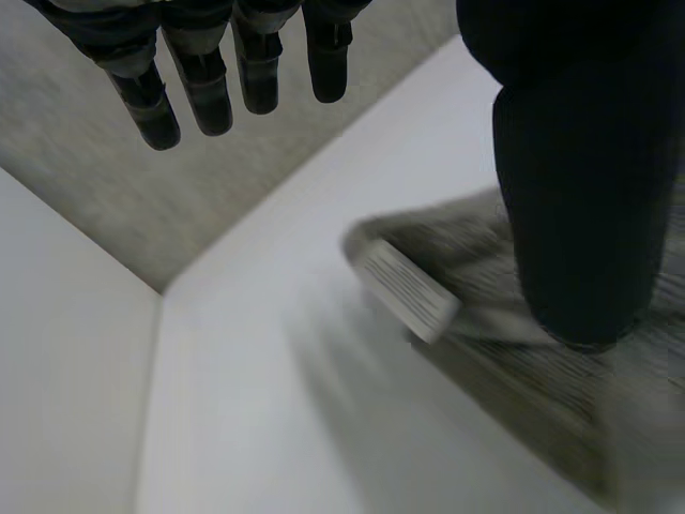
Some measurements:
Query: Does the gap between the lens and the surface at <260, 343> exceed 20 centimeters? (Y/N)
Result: Y.
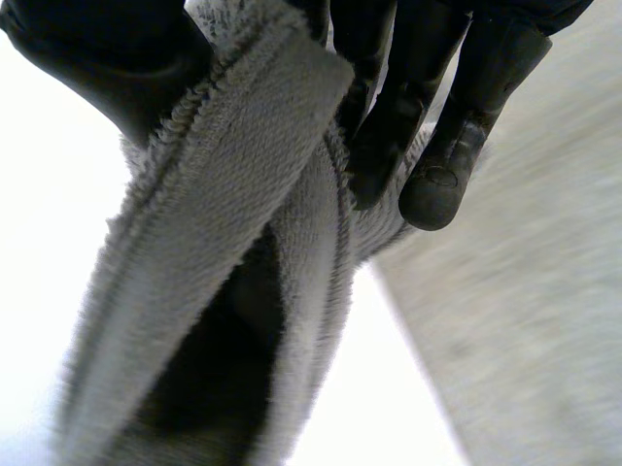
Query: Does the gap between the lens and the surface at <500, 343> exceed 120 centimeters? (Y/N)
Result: N.
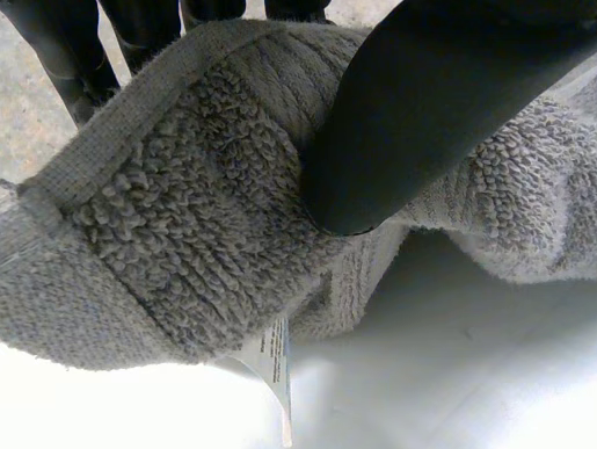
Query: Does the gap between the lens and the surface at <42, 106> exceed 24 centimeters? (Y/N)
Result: Y.
